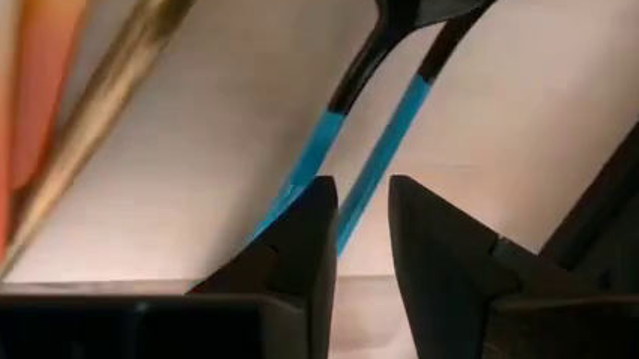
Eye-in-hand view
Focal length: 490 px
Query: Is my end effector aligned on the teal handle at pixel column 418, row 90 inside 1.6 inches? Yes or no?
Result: yes
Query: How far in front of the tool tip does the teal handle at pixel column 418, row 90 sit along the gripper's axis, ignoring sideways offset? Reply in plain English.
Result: In the gripper's forward direction, the gap from the tips to the teal handle at pixel column 418, row 90 measures 0.6 centimetres.
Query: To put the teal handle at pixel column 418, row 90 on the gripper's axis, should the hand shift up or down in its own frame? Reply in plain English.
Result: To aim directly at the teal handle at pixel column 418, row 90, the end effector must shift, in its own frame, up.
